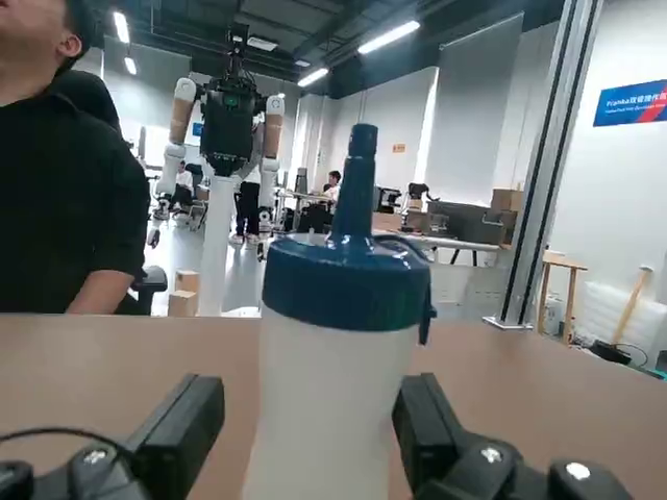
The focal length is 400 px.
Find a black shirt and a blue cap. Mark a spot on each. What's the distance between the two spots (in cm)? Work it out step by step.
Black shirt: pixel (75, 200), depth ≈ 77.8 cm
Blue cap: pixel (355, 281), depth ≈ 10.0 cm
Difference across the image ≈ 52.5 cm
Depth difference = 77.8 - 10.0 = 67.8 cm
Straight-line distance = √(difference across the image² + depth difference²) = √(52.5² + 67.8²) = 85.8 cm
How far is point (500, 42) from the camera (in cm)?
469.4
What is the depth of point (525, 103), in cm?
431.7
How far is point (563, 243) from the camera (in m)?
3.46
